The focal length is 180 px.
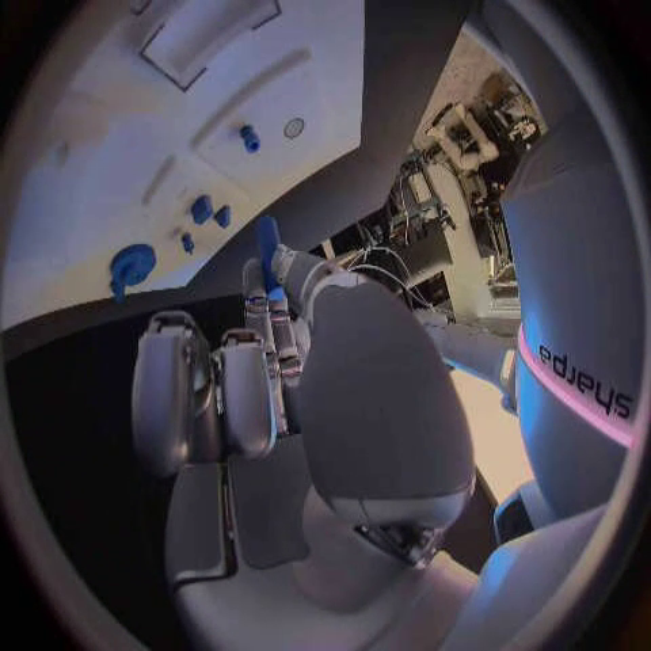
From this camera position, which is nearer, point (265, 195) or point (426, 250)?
point (265, 195)

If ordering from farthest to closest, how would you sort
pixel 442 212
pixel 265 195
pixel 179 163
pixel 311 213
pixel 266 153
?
pixel 442 212
pixel 311 213
pixel 265 195
pixel 266 153
pixel 179 163

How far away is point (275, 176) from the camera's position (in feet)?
0.673

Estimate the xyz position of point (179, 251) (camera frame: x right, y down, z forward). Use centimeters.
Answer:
(-21.0, -8.6, 21.4)

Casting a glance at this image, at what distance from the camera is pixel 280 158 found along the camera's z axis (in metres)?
0.176

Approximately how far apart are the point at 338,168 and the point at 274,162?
131 mm

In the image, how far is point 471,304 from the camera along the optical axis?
2.444m

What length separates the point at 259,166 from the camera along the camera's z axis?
0.171 metres

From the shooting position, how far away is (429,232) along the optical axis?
1278 millimetres

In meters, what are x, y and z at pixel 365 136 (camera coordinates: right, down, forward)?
(0.064, -0.218, 0.207)

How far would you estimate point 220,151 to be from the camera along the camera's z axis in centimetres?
12.3

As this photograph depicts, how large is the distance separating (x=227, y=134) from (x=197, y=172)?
1.71 inches

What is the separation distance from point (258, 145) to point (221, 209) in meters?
0.102

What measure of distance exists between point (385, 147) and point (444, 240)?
1335 millimetres

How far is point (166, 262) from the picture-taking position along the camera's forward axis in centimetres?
21.0

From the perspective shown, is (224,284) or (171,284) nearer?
(171,284)

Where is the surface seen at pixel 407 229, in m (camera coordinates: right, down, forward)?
(0.709, -0.623, 1.338)

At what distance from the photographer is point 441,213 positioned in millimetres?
1189

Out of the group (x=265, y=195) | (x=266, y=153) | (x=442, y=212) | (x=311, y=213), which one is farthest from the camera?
(x=442, y=212)

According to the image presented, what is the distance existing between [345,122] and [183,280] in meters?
0.354

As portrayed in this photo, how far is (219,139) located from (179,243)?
14.5 centimetres

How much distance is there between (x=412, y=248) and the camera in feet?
4.393

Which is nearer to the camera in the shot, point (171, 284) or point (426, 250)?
point (171, 284)
